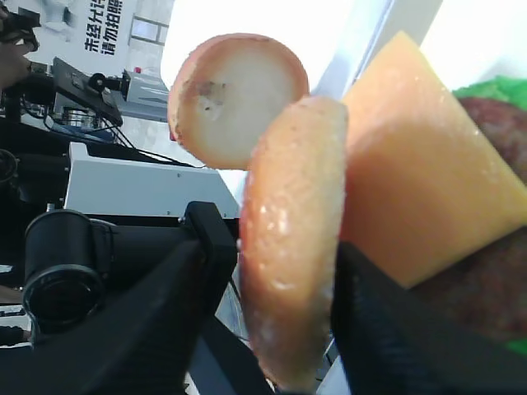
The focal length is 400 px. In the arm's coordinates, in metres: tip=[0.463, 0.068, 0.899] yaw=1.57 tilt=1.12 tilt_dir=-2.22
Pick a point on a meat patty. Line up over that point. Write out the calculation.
Meat patty: at (480, 292)
Spot straight below the gripper: (395, 268)
Offset right in the image ≈ 0.025 m
Offset up in the image ≈ -0.008 m
Image right, in the arm's axes = (cos(yaw), sin(yaw)) = (cos(1.57), sin(1.57)) = (0.001, 1.000)
Image up, in the arm's axes = (-sin(yaw), cos(yaw)) = (-1.000, 0.001)
Move = offset right × image right + offset up × image up = 0.025 × (0.001, 1.000) + (-0.008) × (-1.000, 0.001) = (0.008, 0.025) m
Target = tip + move = (0.463, 0.068) + (0.008, 0.025) = (0.471, 0.093) m
Distance to move = √(0.008² + 0.025²) = 0.026 m
Lined up already (within 0.02 m)? 0.026 ≥ 0.02, so no
